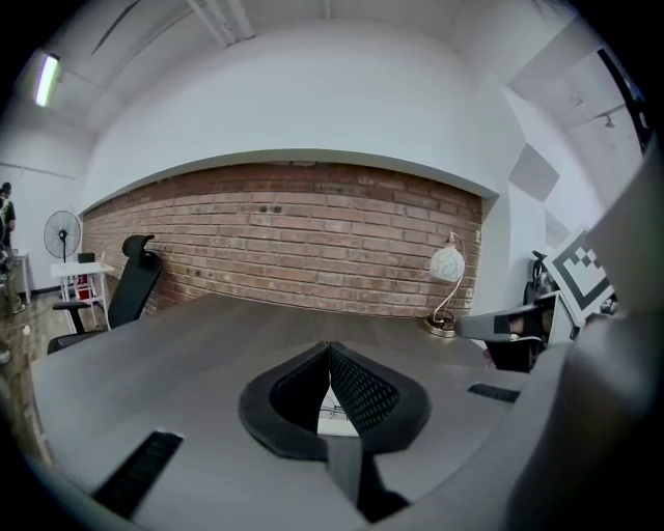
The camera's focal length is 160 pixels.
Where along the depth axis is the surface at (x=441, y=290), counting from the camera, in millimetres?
Approximately 683 mm
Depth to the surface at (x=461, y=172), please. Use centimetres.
Approximately 49.9 cm
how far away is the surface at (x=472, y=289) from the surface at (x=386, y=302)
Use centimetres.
Approximately 51.5 cm
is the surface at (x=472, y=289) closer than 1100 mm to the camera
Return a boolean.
True
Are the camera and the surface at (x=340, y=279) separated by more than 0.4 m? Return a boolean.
True
